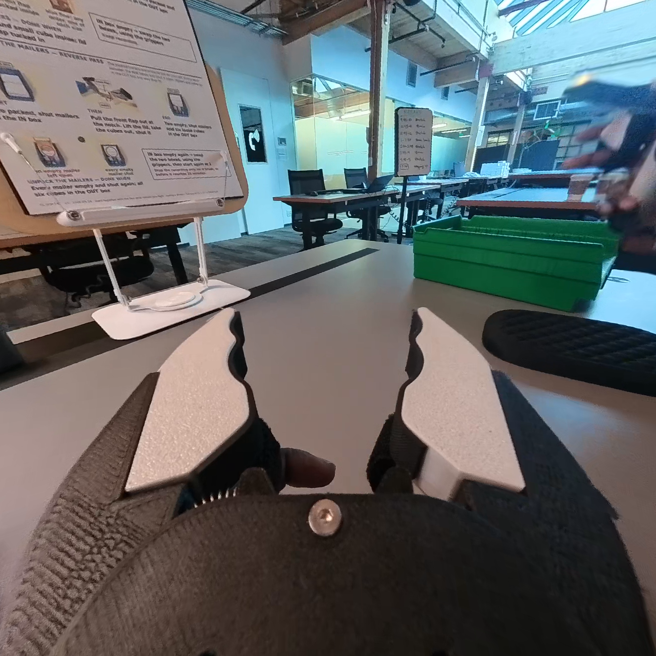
Q: For this photo, is the spot at 82,579 or the spot at 228,481 closer to the camera? Answer in a sentence.
A: Checking the spot at 82,579 against the spot at 228,481, the one with less depth is the spot at 82,579.
Q: What's the distance from my viewpoint to the spot at 90,214? [m] Answer in a sentence.
A: The estimated depth of the spot at 90,214 from the camera is 0.342 m.
Q: Compute the depth of the spot at 40,20 in camera coordinates. [m] Answer in a sentence.
A: The range from the camera to the spot at 40,20 is 0.313 m.
